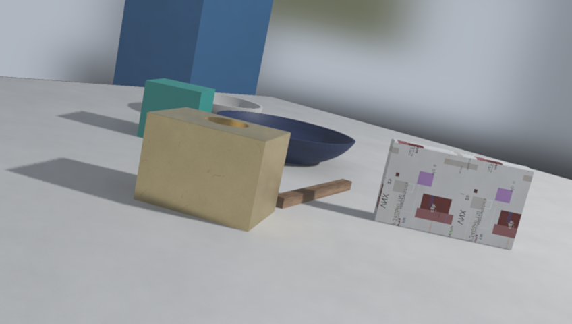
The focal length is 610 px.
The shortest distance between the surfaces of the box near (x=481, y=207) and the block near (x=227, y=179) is 3 inches.
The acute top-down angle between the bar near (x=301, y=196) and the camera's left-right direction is 60°.
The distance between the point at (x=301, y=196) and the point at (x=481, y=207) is 5 inches.
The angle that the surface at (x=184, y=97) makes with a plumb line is 0°.
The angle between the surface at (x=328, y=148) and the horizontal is 57°.
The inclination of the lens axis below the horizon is 11°.
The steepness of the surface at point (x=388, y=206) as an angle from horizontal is 90°.
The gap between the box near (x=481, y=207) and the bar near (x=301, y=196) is 2 inches.
